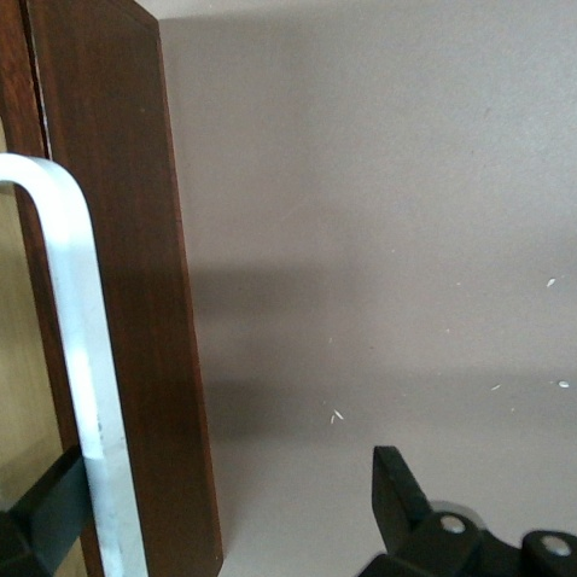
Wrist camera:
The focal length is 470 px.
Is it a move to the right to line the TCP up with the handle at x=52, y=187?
no
